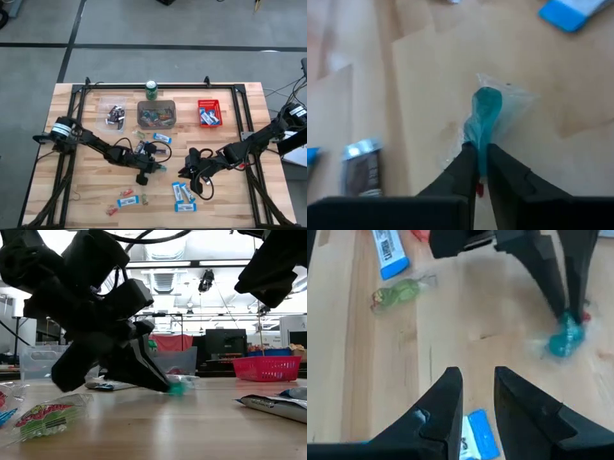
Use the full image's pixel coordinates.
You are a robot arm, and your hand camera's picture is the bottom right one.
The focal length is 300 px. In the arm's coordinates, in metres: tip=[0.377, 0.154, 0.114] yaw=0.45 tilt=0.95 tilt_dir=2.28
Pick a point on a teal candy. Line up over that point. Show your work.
Teal candy: at (566, 340)
Spot straight below the gripper: (529, 442)
Error right in the image ≈ 0.036 m
Error up in the image ≈ 0.066 m
Image right, in the arm's axes = (cos(yaw), sin(yaw)) = (cos(0.45), sin(0.45)) = (0.900, 0.435)
Image up, in the arm's axes = (-sin(yaw), cos(yaw)) = (-0.435, 0.900)
Move = error right * image right + error up * image up = 0.036 * (0.900, 0.435) + 0.066 * (-0.435, 0.900) = (0.004, 0.075) m
Goal = tip + move = (0.377, 0.154) + (0.004, 0.075) = (0.381, 0.229) m
Distance to move = sqrt(0.004^2 + 0.075^2) = 0.075 m
Lined up to begin with (within 0.02 m)? 0.075 >= 0.02, so no
